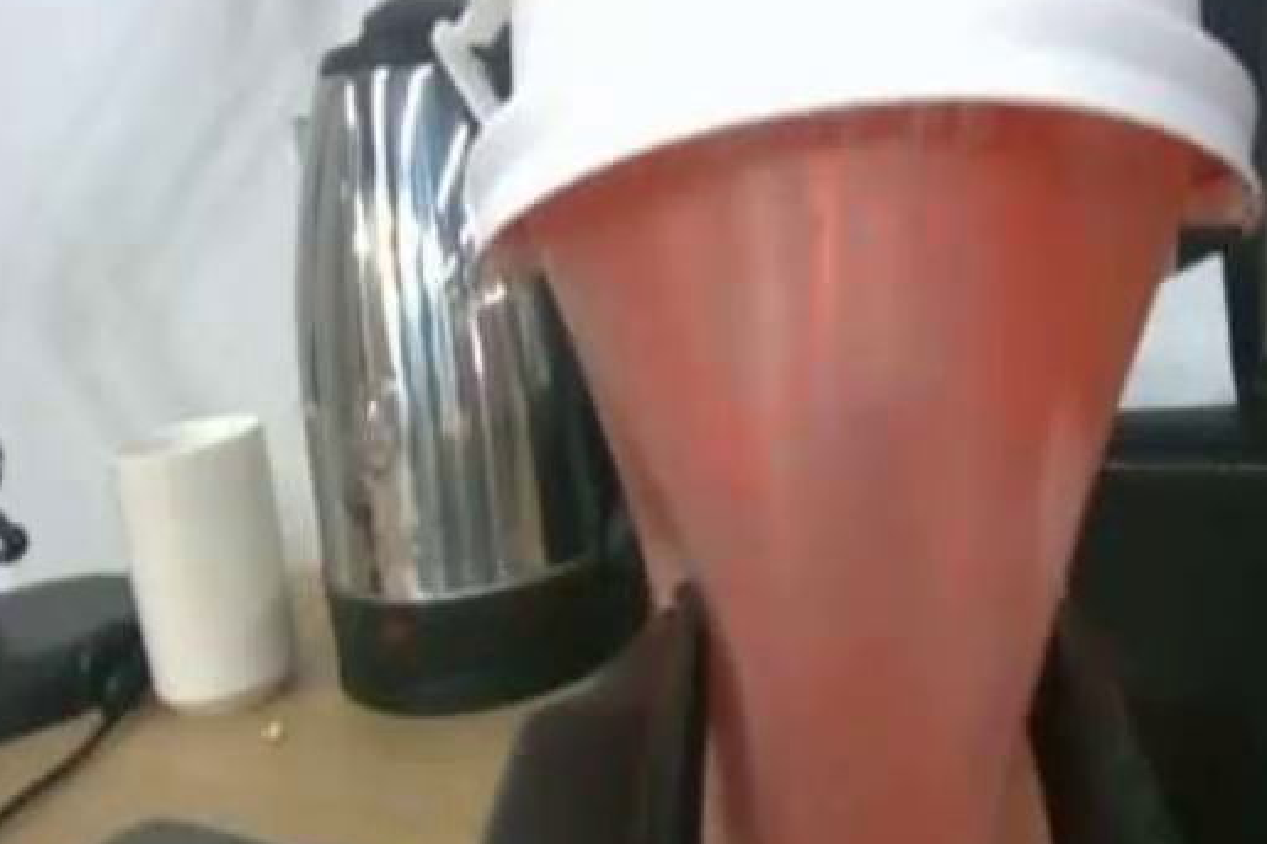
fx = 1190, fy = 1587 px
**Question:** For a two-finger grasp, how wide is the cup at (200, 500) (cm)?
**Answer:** 6.8 centimetres

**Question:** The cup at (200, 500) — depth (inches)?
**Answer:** 21.6 inches

